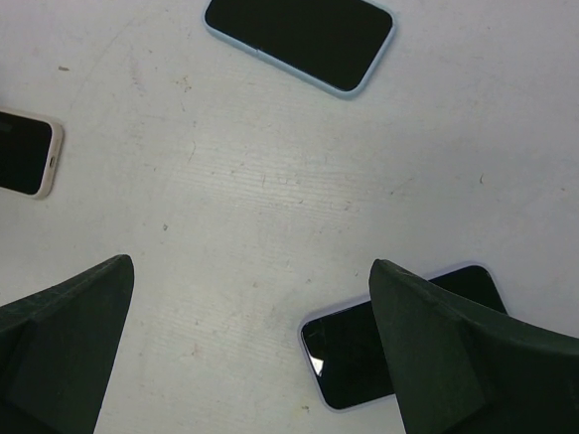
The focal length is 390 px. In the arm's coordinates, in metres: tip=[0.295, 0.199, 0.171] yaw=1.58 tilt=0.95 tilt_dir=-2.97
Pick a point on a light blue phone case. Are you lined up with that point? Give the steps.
Light blue phone case: at (346, 94)
Spot straight below the gripper: (300, 254)
Gap right in the image ~ 0.038 m
Gap up in the image ~ 0.125 m
Image right, in the arm's axes = (cos(yaw), sin(yaw)) = (cos(1.58), sin(1.58)) = (-0.009, 1.000)
Image up, in the arm's axes = (-sin(yaw), cos(yaw)) = (-1.000, -0.009)
Move = gap right * image right + gap up * image up = 0.038 * (-0.009, 1.000) + 0.125 * (-1.000, -0.009) = (-0.125, 0.037) m
New position = tip + move = (0.295, 0.199) + (-0.125, 0.037) = (0.170, 0.236) m
Distance to move = sqrt((-0.125)**2 + 0.037**2) = 0.130 m
Lined up (within 0.02 m)? 0.130 >= 0.02, so no
